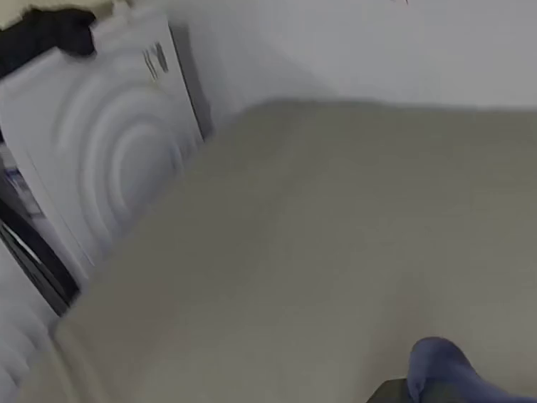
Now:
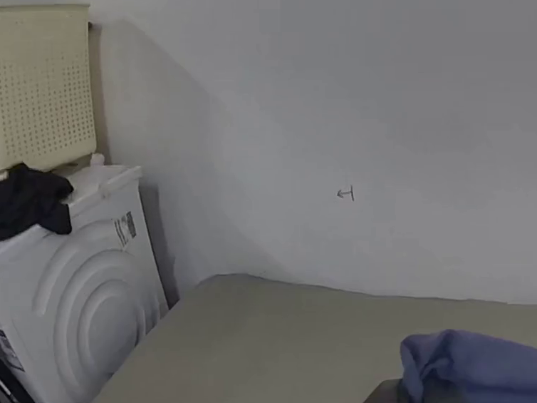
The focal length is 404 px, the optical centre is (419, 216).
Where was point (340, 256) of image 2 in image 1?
[392, 65]
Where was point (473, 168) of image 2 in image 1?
out of view
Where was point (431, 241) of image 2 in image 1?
[493, 41]
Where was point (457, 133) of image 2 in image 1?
out of view
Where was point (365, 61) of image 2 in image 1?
out of view
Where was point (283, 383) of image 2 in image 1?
[342, 179]
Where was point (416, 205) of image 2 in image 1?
[474, 1]
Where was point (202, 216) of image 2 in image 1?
[238, 44]
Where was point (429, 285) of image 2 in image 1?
[491, 93]
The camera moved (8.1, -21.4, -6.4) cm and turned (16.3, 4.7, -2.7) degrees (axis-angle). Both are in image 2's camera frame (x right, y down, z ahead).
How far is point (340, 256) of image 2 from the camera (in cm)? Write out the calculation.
Match in image 1: (392, 65)
Lens distortion: too large to triangulate
Depth ≈ 113.0 cm
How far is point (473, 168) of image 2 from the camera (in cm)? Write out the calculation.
Match in image 1: out of view, so can't triangulate
Depth ≈ 101.4 cm
